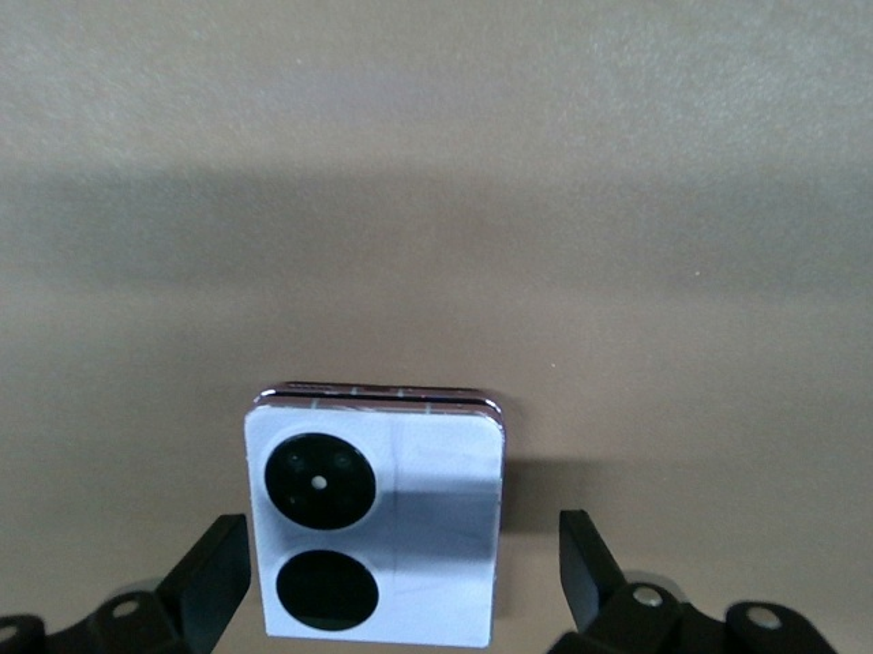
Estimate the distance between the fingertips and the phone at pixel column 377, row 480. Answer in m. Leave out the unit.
0.030
